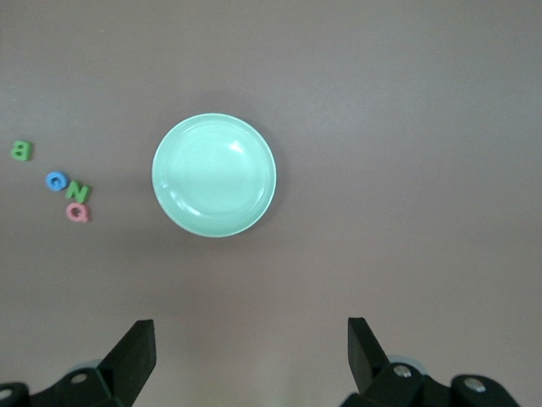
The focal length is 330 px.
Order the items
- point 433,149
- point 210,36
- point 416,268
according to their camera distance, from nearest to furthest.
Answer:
point 210,36
point 433,149
point 416,268

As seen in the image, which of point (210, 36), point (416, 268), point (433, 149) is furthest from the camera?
point (416, 268)

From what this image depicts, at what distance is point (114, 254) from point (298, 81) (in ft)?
1.415

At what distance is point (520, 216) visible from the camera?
0.565 meters

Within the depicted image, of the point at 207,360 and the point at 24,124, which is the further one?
the point at 207,360

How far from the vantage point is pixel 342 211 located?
56.2cm

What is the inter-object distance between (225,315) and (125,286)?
188 mm

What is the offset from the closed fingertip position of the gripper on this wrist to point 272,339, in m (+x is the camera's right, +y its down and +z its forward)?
(0.009, 0.190, 0.443)

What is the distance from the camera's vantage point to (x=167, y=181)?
0.541 m

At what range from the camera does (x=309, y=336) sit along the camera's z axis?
1.988 feet

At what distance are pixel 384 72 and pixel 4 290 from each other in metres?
0.760

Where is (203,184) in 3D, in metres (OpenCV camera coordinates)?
(-0.116, -0.034, 0.549)

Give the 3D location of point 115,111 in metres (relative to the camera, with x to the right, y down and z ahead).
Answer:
(-0.256, -0.152, 0.530)

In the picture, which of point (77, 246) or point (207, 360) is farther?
point (207, 360)

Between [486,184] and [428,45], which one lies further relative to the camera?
[486,184]

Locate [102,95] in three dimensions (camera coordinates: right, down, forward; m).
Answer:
(-0.276, -0.177, 0.525)

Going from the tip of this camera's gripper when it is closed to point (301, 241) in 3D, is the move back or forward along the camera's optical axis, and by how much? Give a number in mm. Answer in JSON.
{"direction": "forward", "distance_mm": 408}

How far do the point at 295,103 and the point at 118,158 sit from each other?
1.008ft

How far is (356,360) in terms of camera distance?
0.446ft

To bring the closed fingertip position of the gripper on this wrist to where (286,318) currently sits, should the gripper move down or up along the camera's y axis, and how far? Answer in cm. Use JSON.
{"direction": "down", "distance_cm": 14.8}

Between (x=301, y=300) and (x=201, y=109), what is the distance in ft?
1.222

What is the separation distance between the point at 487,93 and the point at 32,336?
90.6 cm

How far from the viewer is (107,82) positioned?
522mm

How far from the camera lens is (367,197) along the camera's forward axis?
0.558 meters

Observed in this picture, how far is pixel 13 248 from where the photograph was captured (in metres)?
0.574

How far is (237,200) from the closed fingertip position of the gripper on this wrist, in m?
0.399

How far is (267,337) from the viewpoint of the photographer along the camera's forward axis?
60.6cm
